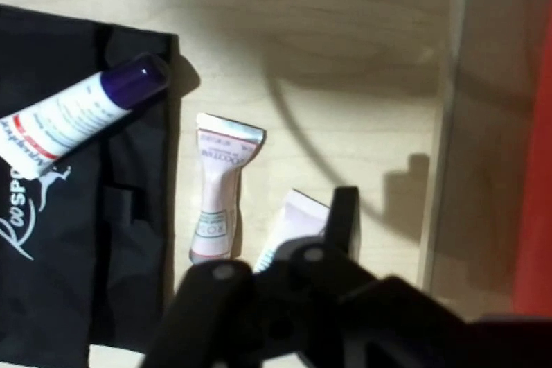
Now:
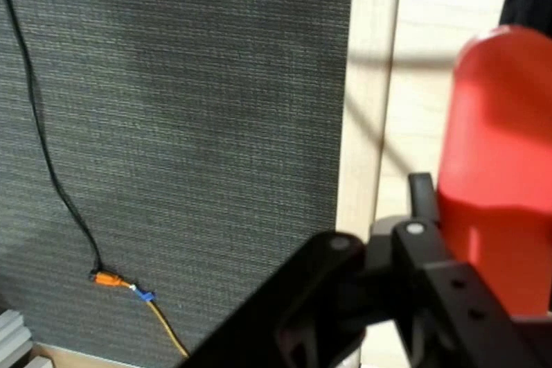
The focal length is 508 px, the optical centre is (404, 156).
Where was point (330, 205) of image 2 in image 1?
hidden
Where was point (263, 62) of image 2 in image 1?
hidden
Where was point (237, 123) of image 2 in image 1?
hidden
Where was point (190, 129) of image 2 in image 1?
out of view
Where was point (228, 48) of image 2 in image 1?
out of view
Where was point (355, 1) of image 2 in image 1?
out of view
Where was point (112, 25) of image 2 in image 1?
out of view
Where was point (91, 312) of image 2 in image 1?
out of view
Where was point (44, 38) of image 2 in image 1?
out of view
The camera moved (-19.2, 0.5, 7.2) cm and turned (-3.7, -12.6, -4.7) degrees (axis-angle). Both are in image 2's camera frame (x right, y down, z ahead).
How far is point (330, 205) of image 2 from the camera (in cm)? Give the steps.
Match in image 1: hidden, so can't triangulate
Depth by eye: about 109.1 cm
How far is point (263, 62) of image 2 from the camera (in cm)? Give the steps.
Match in image 1: hidden, so can't triangulate
Depth by eye: about 99.3 cm
